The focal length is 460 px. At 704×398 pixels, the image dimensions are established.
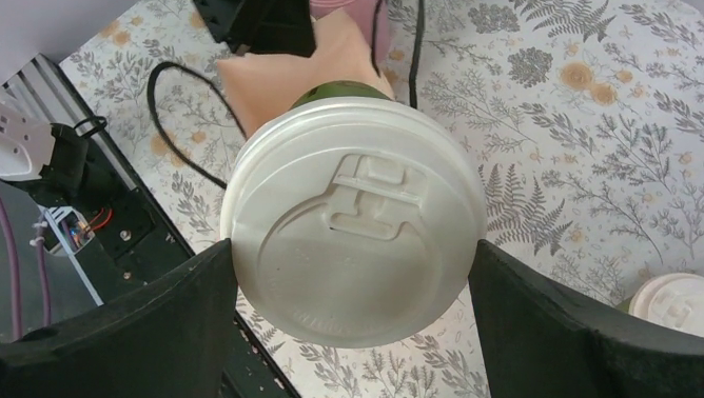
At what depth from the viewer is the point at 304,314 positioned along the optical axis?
0.496ft

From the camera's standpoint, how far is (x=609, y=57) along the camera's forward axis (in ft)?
1.920

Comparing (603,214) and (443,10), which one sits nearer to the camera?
(603,214)

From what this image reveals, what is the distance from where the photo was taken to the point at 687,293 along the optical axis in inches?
14.98

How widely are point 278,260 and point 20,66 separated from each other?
84.9cm

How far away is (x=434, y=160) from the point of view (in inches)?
5.09

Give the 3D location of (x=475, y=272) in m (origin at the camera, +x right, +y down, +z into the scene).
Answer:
(0.037, 0.022, 0.136)

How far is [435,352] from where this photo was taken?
512mm

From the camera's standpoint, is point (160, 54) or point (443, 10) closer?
point (443, 10)

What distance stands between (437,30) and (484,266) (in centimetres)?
58.2

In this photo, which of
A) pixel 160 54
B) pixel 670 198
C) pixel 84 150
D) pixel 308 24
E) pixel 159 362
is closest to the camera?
pixel 159 362

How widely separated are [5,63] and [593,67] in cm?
89.7

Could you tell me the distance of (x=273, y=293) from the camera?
0.147m

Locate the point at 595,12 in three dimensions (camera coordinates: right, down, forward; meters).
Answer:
(0.332, -0.255, 0.609)

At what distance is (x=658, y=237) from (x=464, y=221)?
48.8cm

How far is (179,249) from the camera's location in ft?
1.975

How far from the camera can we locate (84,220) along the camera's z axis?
63.8cm

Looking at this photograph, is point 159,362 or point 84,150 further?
point 84,150

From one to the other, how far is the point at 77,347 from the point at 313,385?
1.632 ft

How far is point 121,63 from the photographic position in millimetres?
721

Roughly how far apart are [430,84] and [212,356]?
0.554 m

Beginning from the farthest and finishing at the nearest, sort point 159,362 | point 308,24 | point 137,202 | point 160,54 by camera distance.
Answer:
point 160,54 > point 137,202 > point 308,24 > point 159,362

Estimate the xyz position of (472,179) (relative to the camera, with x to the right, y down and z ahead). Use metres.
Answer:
(0.036, -0.006, 0.136)
